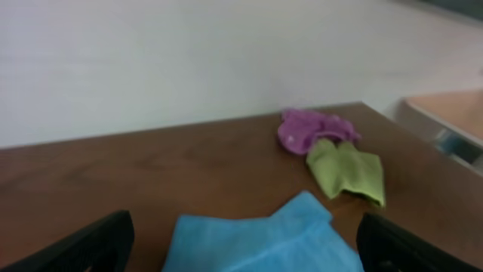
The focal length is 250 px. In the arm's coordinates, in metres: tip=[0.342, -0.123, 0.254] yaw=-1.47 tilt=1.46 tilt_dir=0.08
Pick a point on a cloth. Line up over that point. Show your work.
Cloth: at (287, 242)
Spot straight below the gripper: below the picture
Offset right in the picture ~ 0.134 m
Offset up in the picture ~ 0.181 m
Picture right, in the arm's axes = (cos(yaw), sin(yaw)) = (cos(-1.47), sin(-1.47)) = (0.101, -0.995)
Picture up, in the arm's axes = (-sin(yaw), cos(yaw)) = (0.995, 0.101)
Move = offset right * picture right + offset up * picture up = 0.134 * (0.101, -0.995) + 0.181 * (0.995, 0.101) = (0.194, -0.115) m
New position = tip + move = (0.342, -0.123) + (0.194, -0.115) = (0.536, -0.238) m
Length of the move = sqrt(0.194**2 + (-0.115)**2) = 0.226 m
Lined up already (within 0.02 m)? 0.226 >= 0.02, so no
